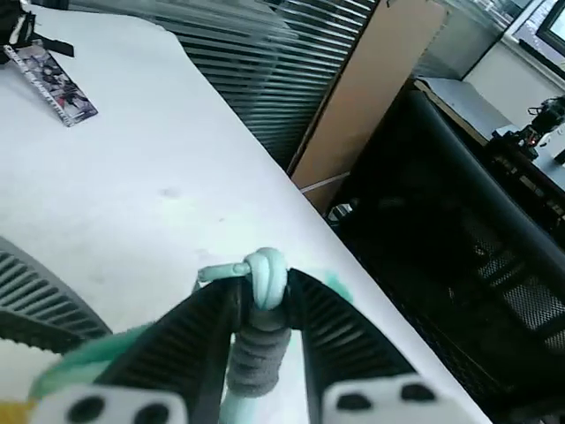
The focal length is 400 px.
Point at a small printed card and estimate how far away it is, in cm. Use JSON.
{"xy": [53, 83], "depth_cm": 47.7}
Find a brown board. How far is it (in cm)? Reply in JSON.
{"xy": [380, 88], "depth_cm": 120.8}
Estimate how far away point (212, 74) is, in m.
0.907
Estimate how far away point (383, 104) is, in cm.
129.1
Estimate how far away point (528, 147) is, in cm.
109.9
